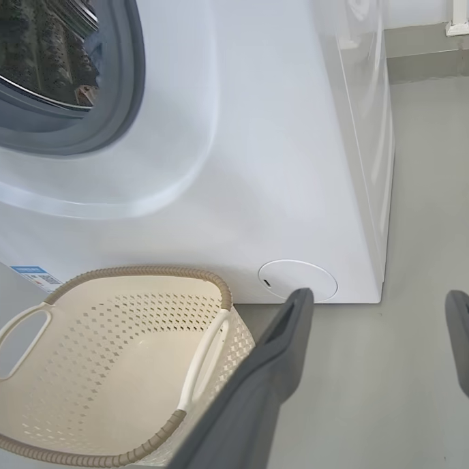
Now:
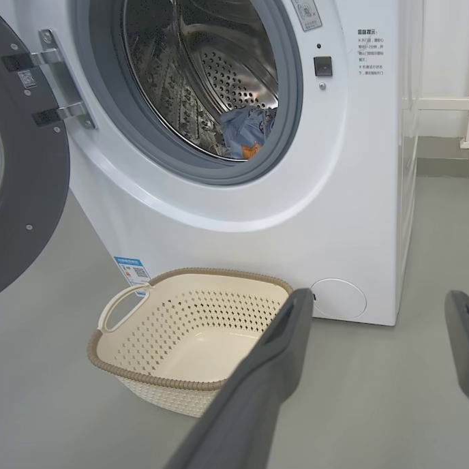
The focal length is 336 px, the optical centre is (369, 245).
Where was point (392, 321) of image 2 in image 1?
[376, 297]
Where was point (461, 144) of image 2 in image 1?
[448, 30]
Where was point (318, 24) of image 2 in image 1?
out of view
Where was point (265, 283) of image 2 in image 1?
[189, 278]
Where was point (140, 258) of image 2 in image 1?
[38, 264]
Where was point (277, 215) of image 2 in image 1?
[172, 187]
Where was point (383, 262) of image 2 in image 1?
[344, 232]
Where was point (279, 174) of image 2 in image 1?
[149, 126]
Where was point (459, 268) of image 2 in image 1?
[457, 203]
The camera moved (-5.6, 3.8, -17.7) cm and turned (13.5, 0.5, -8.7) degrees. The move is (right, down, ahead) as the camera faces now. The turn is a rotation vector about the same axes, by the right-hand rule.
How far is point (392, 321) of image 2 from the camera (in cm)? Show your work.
In image 1: (376, 297)
Lens distortion: small
Without the rotation = (376, 297) rotated by (-13.5, -0.5, 8.7) degrees = (359, 383)
Disparity in y = 383 - 321 = 62 px
Pixels from centre = 383 - 245 = 138 px
Depth = (focal length * move down - pixels from centre * move ahead) / disparity = (336 * 3.8 - 138 * (-17.7)) / 62 = (1276.8 - (-2442.6)) / 62 = 3719.4 / 62 = 60.0 cm
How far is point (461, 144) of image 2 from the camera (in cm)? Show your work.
In image 1: (448, 30)
Lens distortion: small
Without the rotation = (448, 30) rotated by (-13.5, -0.5, 8.7) degrees = (459, 141)
Disparity in y = 141 - 144 = -3 px, too small to triangulate
Depth by eye ≈ 119.4 cm
